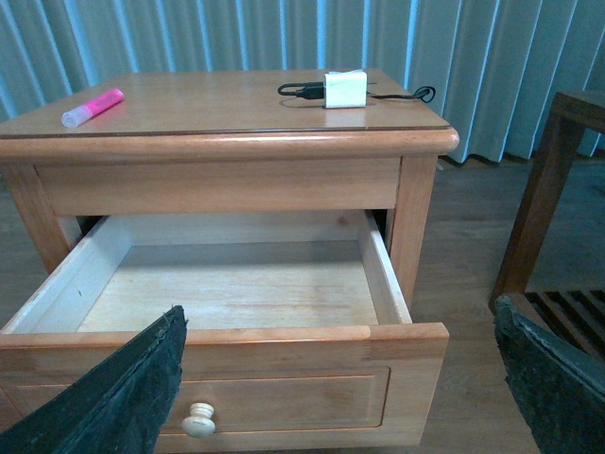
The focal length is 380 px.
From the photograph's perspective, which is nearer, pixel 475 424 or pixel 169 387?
pixel 169 387

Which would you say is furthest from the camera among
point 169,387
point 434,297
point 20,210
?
point 434,297

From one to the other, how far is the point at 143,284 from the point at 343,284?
0.814 feet

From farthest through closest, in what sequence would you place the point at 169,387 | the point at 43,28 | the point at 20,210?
the point at 43,28
the point at 20,210
the point at 169,387

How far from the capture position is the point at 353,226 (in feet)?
1.738

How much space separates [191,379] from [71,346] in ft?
0.274

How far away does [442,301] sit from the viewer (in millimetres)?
905

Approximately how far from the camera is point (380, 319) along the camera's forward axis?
392 mm

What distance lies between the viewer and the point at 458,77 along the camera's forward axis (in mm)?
1644

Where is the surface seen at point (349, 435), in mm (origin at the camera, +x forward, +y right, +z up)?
(309, 38, -169)

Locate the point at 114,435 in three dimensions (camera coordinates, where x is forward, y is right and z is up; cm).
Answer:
(7.1, -3.6, -3.9)

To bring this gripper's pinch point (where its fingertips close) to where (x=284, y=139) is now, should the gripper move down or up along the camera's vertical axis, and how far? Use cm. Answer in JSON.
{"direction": "up", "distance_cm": 11.0}

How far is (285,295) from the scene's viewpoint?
44.4cm

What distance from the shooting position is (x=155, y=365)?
0.083m

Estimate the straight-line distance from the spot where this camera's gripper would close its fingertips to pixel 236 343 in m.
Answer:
0.169

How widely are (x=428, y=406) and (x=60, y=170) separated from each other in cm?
40.6

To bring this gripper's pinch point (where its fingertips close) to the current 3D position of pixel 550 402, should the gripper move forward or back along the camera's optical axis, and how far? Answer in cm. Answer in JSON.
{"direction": "back", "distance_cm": 2.2}

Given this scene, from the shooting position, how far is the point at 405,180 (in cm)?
39.4

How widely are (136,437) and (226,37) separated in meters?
1.623

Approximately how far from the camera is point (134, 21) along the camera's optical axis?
140.3 cm

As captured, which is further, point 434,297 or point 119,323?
point 434,297

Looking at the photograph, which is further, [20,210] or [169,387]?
[20,210]

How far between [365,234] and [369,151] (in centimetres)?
13.5

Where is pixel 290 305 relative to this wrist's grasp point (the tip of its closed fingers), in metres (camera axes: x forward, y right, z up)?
(0.330, -0.022, -0.061)

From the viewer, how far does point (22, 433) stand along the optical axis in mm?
61

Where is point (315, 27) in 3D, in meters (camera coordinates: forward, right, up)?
(1.462, 0.047, 0.796)

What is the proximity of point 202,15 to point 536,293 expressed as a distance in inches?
57.16
